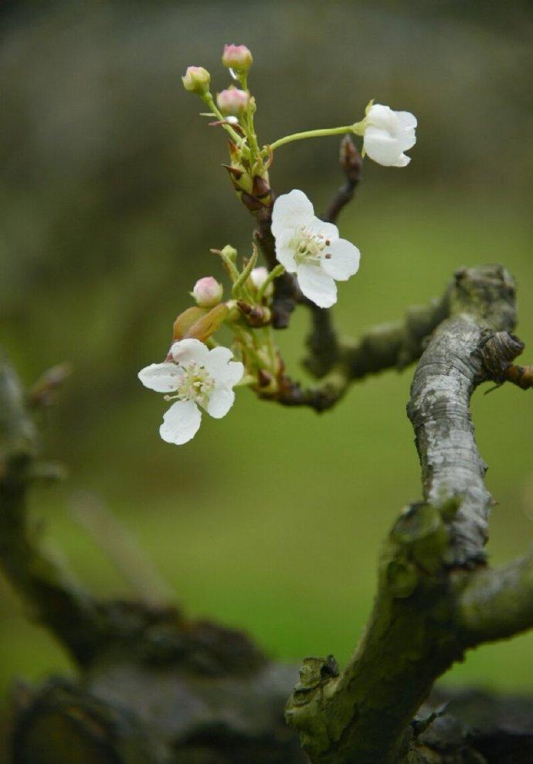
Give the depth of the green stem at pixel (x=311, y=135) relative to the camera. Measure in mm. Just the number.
319
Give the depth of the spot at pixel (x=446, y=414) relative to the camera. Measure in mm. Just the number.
297
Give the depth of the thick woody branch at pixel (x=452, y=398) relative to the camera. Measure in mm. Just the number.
302
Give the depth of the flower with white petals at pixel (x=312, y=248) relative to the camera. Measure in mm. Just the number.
323
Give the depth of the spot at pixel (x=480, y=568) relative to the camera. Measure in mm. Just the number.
258
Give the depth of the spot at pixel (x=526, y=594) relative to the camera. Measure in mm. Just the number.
247
